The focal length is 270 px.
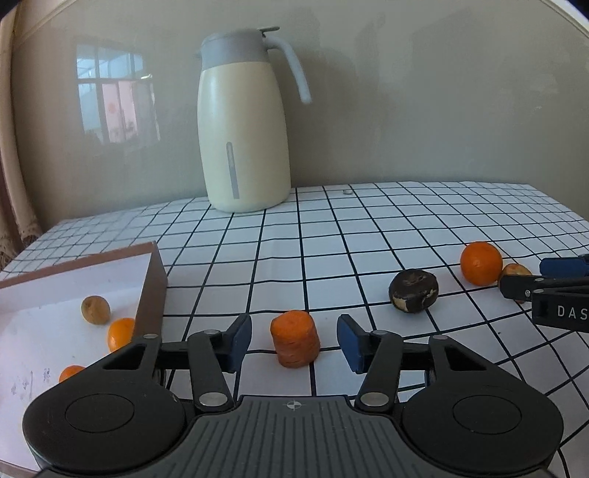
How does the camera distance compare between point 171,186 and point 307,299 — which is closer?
point 307,299

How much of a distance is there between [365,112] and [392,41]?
154 millimetres

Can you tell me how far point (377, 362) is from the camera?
7.8 cm

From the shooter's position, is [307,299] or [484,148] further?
[484,148]

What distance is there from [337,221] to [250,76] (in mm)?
226

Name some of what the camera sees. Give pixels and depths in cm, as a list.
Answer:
- small metal cap [347,191]: 43.4 cm
- brown box [152,287]: 19.7 cm
- upright carrot chunk [295,339]: 15.5 cm
- dark brown round fruit [413,289]: 18.4 cm
- cream thermos jug [243,125]: 32.7 cm
- small brown fruit [95,310]: 18.4 cm

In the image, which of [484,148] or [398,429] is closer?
[398,429]

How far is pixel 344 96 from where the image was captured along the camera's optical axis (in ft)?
1.351

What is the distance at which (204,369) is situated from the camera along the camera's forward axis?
0.242 feet

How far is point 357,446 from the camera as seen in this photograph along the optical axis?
0.045 m

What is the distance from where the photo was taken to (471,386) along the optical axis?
0.058 m

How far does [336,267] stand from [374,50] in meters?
0.396

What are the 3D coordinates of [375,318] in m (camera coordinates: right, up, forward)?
(0.060, -0.048, 0.195)

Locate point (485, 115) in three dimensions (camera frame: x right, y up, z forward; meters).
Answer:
(0.396, 0.286, 0.413)

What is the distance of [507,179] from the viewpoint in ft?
1.578

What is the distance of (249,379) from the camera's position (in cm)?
15.6

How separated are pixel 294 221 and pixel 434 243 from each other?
0.174 metres

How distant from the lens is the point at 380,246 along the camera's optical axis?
0.929 feet
